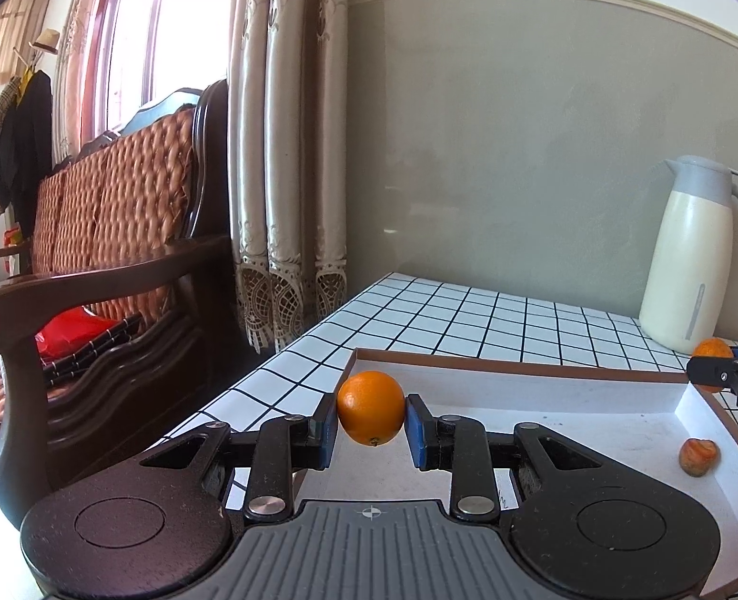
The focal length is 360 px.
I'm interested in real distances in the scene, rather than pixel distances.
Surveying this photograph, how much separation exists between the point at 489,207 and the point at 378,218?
0.665 ft

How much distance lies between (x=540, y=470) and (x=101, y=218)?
43.96 inches

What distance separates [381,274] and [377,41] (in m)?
0.452

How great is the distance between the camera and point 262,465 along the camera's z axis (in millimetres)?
74

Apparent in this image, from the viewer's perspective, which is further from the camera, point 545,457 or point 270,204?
point 270,204

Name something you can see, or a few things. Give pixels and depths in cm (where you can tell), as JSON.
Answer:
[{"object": "white tray", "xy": [515, 388], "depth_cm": 26.8}, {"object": "small peach-coloured fruit", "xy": [699, 457]}]

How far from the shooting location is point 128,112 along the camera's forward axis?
122.0cm

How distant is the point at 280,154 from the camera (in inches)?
20.44

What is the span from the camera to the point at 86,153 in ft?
3.027

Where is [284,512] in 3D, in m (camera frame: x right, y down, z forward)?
(-0.016, 0.040, 0.058)

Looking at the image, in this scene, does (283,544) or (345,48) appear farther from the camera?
(345,48)

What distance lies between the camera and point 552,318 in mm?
465

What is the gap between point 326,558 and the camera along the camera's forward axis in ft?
0.150

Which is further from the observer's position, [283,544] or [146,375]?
[146,375]

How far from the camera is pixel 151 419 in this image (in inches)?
20.96

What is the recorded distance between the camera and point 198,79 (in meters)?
0.879

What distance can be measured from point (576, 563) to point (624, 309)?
0.604m

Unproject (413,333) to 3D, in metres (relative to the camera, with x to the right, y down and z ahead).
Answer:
(0.053, 0.039, 0.419)
